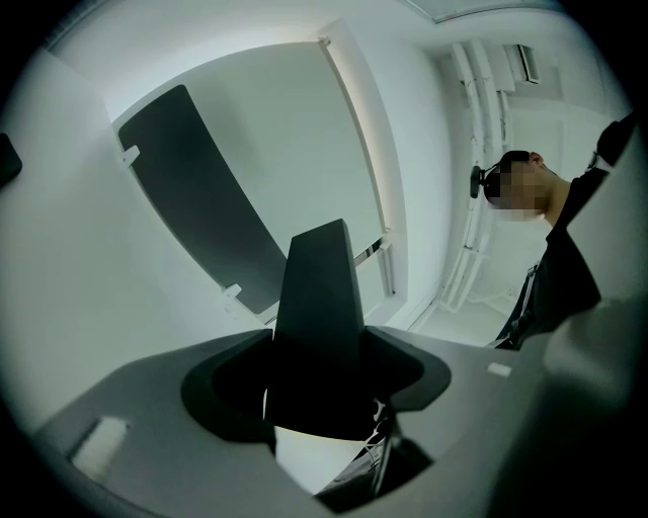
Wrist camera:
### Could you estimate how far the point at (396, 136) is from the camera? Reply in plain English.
Approximately 68.0 cm.

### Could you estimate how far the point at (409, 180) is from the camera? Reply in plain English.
Approximately 86.6 cm.

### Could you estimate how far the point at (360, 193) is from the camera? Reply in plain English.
Approximately 78.2 cm.

